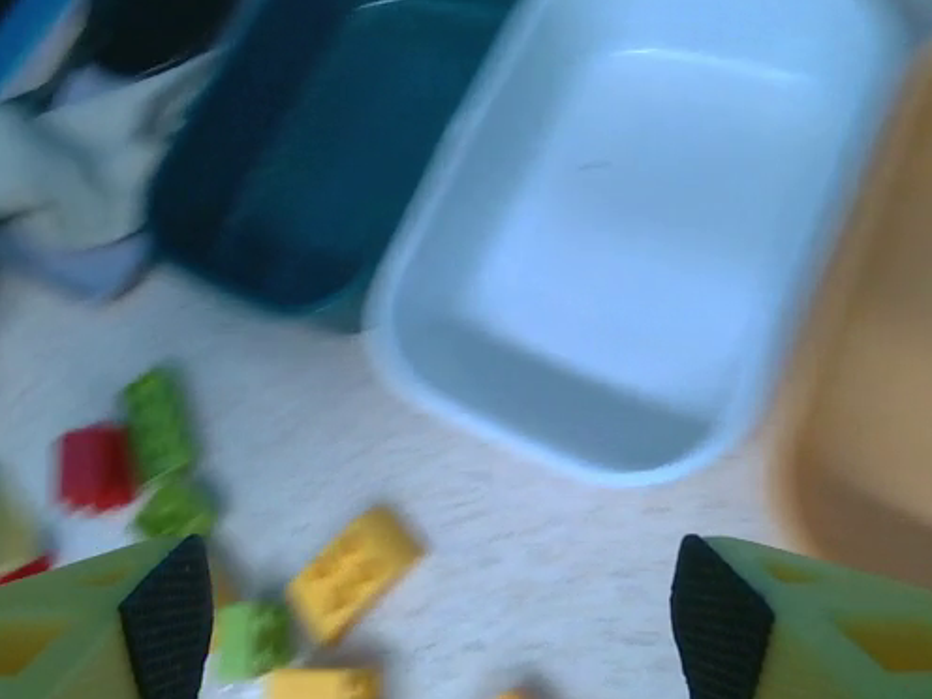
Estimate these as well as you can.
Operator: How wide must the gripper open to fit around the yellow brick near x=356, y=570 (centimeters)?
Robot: 3 centimeters
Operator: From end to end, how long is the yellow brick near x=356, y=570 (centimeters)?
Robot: 6 centimeters
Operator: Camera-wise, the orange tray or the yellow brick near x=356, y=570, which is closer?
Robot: The orange tray
